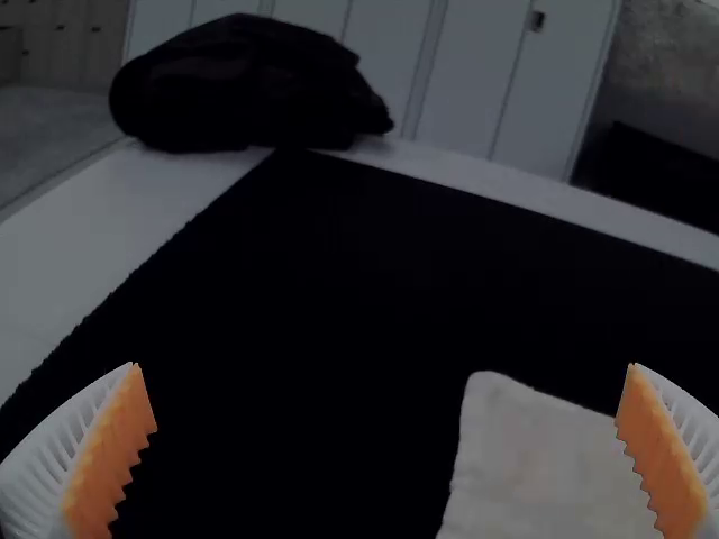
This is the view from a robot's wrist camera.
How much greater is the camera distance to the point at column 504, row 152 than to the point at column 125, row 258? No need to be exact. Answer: 10 ft
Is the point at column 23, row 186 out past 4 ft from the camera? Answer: Yes
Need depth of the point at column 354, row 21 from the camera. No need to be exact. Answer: 11 ft
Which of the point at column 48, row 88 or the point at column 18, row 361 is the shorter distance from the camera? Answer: The point at column 18, row 361
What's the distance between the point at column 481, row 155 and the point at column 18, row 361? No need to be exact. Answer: 11 ft
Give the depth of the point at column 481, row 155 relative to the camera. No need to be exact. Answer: 12 ft
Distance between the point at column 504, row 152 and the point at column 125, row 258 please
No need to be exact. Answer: 11 ft
